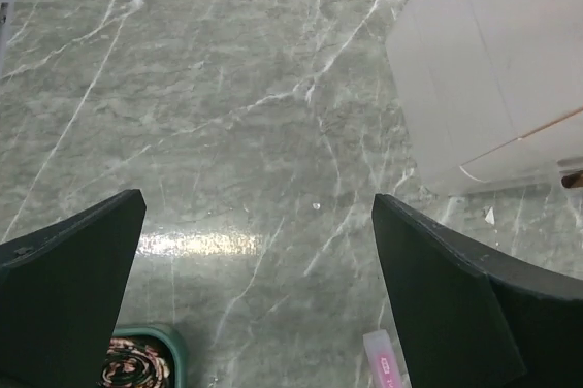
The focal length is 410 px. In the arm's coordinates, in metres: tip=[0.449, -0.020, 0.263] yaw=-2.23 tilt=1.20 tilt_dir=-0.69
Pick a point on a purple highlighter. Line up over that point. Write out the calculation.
Purple highlighter: at (388, 380)
Spot straight below the gripper: (249, 253)
Gap right in the image ≈ 0.122 m
Gap up in the image ≈ -0.105 m
Image right, in the arm's axes = (cos(yaw), sin(yaw)) = (cos(-2.23), sin(-2.23)) = (-0.612, -0.790)
Image up, in the arm's axes = (-sin(yaw), cos(yaw)) = (0.790, -0.612)
Move = gap right * image right + gap up * image up = 0.122 * (-0.612, -0.790) + (-0.105) * (0.790, -0.612) = (-0.158, -0.032) m
Goal = tip + move = (0.449, -0.020) + (-0.158, -0.032) = (0.291, -0.052) m
Distance to move = sqrt((-0.158)^2 + (-0.032)^2) = 0.161 m
Lined up to begin with (within 0.02 m)? 0.161 >= 0.02, so no
